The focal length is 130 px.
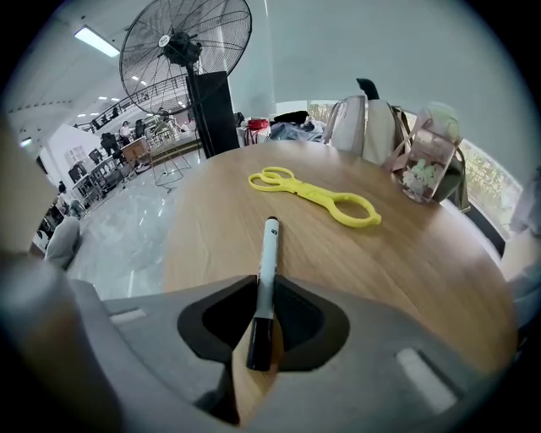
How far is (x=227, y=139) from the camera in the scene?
1.24 m

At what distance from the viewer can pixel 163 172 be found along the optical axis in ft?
5.89

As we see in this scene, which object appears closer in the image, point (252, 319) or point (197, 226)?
point (252, 319)

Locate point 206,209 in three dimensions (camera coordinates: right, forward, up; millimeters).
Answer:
(-100, 200, 6)

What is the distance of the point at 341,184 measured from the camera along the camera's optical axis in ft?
0.70

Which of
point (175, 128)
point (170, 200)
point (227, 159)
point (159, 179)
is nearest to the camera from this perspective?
point (227, 159)

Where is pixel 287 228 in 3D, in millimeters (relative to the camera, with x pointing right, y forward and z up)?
(25, 154, -19)

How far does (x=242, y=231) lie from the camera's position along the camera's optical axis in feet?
0.52

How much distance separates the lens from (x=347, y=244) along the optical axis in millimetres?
127

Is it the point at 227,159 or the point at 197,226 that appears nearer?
the point at 197,226

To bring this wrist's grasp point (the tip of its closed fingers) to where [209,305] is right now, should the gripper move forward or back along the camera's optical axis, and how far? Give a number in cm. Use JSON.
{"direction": "back", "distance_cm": 4.9}

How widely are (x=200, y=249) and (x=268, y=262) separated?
3.44 inches

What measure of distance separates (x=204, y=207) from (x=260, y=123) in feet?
4.09

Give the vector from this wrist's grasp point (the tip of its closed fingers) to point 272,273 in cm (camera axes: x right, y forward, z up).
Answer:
(1.2, 0.3, -0.2)

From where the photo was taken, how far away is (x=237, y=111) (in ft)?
5.59

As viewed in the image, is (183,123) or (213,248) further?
(183,123)

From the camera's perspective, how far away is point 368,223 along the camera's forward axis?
130mm

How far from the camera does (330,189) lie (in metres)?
0.21

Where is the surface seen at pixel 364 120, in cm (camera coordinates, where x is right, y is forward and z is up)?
(27.7, 26.2, 26.3)

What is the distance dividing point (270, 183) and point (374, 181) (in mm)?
216

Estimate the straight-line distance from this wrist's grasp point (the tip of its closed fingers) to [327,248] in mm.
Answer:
76

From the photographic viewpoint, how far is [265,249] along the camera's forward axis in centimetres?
13.0

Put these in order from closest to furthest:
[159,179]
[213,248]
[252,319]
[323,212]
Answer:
[252,319]
[213,248]
[323,212]
[159,179]

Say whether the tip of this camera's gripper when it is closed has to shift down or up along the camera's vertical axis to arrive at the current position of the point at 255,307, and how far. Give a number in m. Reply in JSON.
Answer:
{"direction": "down", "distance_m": 0.029}

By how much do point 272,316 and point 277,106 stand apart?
4.126 ft

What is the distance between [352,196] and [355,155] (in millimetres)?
273

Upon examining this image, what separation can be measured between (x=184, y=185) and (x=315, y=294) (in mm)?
337
